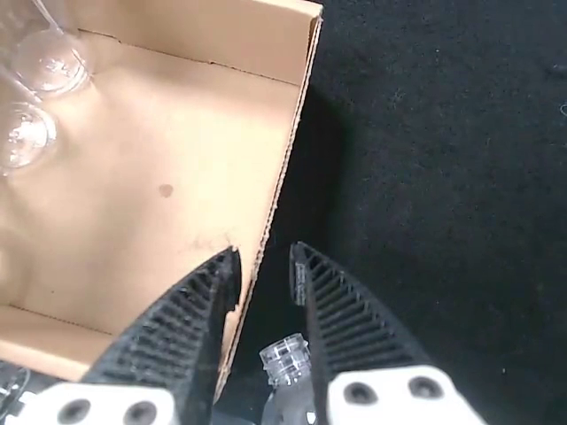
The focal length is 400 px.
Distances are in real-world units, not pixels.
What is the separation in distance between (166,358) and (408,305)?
120mm

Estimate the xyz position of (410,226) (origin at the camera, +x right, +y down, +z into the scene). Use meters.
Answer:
(0.060, 0.009, 0.184)

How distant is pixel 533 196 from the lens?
188mm

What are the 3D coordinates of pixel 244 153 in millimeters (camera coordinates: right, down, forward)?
(-16, -25, 188)

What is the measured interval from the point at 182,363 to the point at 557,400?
170 millimetres

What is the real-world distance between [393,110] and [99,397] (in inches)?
6.76

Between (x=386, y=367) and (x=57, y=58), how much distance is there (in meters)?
0.201

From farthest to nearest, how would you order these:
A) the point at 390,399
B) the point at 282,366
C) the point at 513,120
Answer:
the point at 513,120, the point at 282,366, the point at 390,399

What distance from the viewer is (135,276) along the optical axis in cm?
17.5

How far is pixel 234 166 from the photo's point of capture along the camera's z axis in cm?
18.6

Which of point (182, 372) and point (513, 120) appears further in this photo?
point (513, 120)

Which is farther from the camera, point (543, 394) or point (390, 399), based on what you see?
point (543, 394)

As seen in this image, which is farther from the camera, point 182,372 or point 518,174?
point 518,174

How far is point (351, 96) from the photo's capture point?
19.8cm

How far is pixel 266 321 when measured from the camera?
6.81 inches

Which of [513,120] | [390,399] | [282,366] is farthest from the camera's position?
[513,120]

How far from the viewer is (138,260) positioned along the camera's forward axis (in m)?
0.176

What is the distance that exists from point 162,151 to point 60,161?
0.155 feet

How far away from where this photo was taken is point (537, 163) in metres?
0.191

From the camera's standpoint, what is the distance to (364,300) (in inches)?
4.22

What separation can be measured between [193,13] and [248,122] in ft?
0.167

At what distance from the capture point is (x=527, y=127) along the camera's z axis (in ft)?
0.640

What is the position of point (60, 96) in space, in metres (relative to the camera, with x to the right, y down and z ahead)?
(-0.105, -0.054, 0.195)
